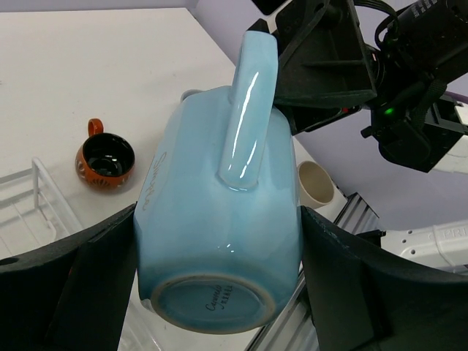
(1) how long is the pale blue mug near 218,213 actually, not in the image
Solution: 118 mm.
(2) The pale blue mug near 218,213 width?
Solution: 68 mm.
